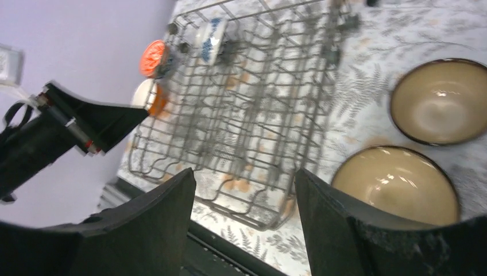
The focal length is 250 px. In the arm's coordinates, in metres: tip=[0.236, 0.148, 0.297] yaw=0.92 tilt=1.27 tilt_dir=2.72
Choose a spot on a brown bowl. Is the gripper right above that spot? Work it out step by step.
Brown bowl: at (389, 176)
Spot straight below the gripper: (362, 201)
Gap right in the picture ≈ 0.050 m
Gap up in the picture ≈ 0.022 m
Picture right, in the arm's axes = (cos(yaw), sin(yaw)) = (cos(0.92), sin(0.92)) = (0.606, 0.796)
Picture up, in the arm's axes = (-sin(yaw), cos(yaw)) = (-0.796, 0.606)
Move = gap right * picture right + gap up * picture up = 0.050 * (0.606, 0.796) + 0.022 * (-0.796, 0.606) = (0.013, 0.053) m
Goal = tip + move = (0.236, 0.148) + (0.013, 0.053) = (0.249, 0.201) m
Length of the move = sqrt(0.013^2 + 0.053^2) = 0.055 m
Lined up (within 0.02 m)? 0.055 >= 0.02, so no
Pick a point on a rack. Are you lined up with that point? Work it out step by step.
Rack: at (237, 129)
Spot straight below the gripper: (362, 201)
Gap right in the picture ≈ -0.237 m
Gap up in the picture ≈ 0.168 m
Picture right, in the arm's axes = (cos(yaw), sin(yaw)) = (cos(0.92), sin(0.92)) = (0.606, 0.796)
Picture up, in the arm's axes = (-sin(yaw), cos(yaw)) = (-0.796, 0.606)
Move = gap right * picture right + gap up * picture up = -0.237 * (0.606, 0.796) + 0.168 * (-0.796, 0.606) = (-0.277, -0.087) m
Goal = tip + move = (0.236, 0.148) + (-0.277, -0.087) = (-0.041, 0.061) m
Length of the move = sqrt((-0.277)^2 + (-0.087)^2) = 0.290 m
Lined up (within 0.02 m)? 0.290 >= 0.02, so no
